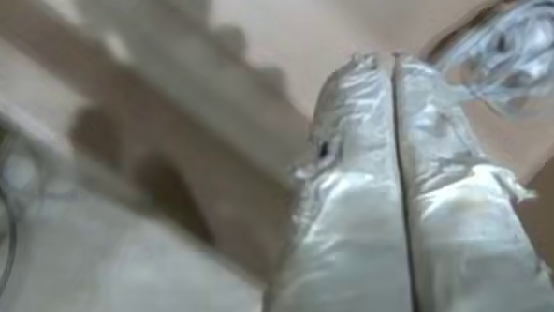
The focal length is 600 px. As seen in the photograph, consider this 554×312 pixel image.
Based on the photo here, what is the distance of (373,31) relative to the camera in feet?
1.426

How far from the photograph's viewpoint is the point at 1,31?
0.269 m

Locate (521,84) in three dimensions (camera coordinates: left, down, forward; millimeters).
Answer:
(-190, -54, 448)

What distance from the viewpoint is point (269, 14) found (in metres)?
0.426

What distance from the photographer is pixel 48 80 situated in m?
0.269

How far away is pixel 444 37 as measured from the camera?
0.439 m

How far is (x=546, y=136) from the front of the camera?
1.550 ft

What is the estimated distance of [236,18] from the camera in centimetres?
42.6

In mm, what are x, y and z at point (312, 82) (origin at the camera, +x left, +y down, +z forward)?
(-27, -54, 446)

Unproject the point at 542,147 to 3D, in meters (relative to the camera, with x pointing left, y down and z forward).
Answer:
(-0.218, -0.006, 0.476)

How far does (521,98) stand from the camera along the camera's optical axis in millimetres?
459

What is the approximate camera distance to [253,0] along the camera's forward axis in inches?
16.61
